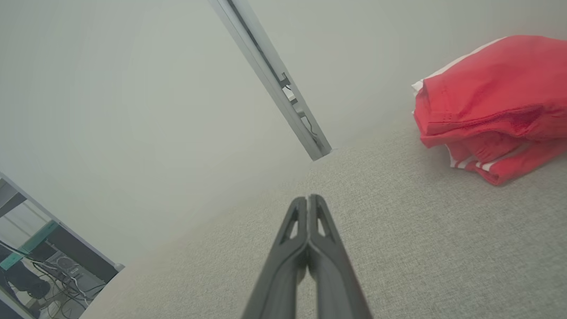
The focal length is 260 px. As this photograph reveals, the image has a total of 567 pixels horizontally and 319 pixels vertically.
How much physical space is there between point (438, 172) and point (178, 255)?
16.99 inches

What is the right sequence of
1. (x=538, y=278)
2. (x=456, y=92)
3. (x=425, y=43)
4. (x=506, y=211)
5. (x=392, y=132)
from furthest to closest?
1. (x=425, y=43)
2. (x=392, y=132)
3. (x=456, y=92)
4. (x=506, y=211)
5. (x=538, y=278)

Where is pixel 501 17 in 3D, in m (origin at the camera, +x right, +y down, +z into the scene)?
(0.514, -0.339, 0.591)

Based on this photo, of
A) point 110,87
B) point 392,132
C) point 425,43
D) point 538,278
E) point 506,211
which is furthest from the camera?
point 110,87

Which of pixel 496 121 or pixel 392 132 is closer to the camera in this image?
pixel 496 121

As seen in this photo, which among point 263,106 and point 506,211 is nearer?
point 506,211

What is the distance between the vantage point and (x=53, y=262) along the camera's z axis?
1.386 m

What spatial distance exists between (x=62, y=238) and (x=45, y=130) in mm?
973

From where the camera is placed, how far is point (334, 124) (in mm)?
763

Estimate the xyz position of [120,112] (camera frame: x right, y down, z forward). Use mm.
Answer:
(-472, -134, 810)

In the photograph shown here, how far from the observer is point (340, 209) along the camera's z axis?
29.7 cm

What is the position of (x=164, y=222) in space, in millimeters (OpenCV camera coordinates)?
(-437, 232, 982)

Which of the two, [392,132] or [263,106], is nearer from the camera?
[392,132]

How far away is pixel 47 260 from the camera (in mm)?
1368

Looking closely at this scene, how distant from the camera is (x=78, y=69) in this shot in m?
0.766

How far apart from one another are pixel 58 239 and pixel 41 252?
120 mm

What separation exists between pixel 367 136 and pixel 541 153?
0.255 metres

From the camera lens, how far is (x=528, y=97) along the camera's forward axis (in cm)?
19.2

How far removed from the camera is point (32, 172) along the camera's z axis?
36.94 inches

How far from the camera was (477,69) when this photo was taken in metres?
0.240

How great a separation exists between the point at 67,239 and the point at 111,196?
0.909 m

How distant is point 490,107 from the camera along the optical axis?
0.661 feet

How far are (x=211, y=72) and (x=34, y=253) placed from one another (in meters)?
1.411
